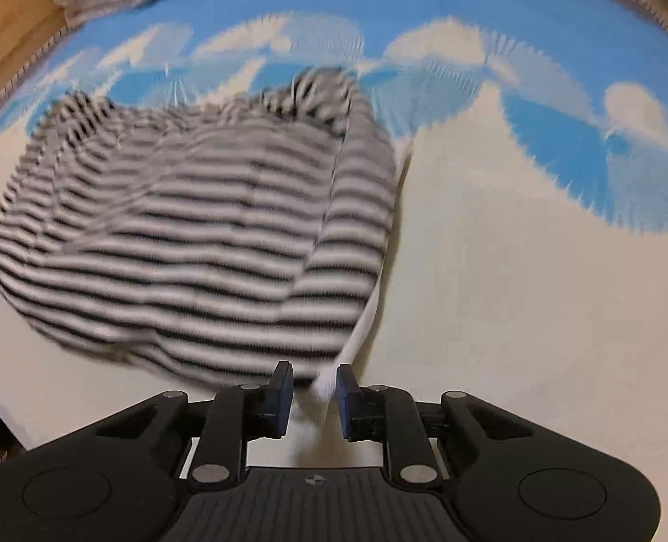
(1) What is the range offset of point (417, 173) behind point (604, 326)?
Solution: 0.08m
(2) Pick the nearer of point (381, 12) and point (382, 67).
Solution: point (382, 67)
(3) Point (210, 20) vs point (423, 47): how much deeper into the scene is the first?
Solution: 0.14m
(4) Is point (72, 35) out past 2m from the camera? True or false?
Solution: false
(5) Measure the straight-line distance from point (423, 47) to point (382, 67).
Solution: 0.08m
(6) how far is point (210, 20) from point (417, 173) in real life
Solution: 0.56m
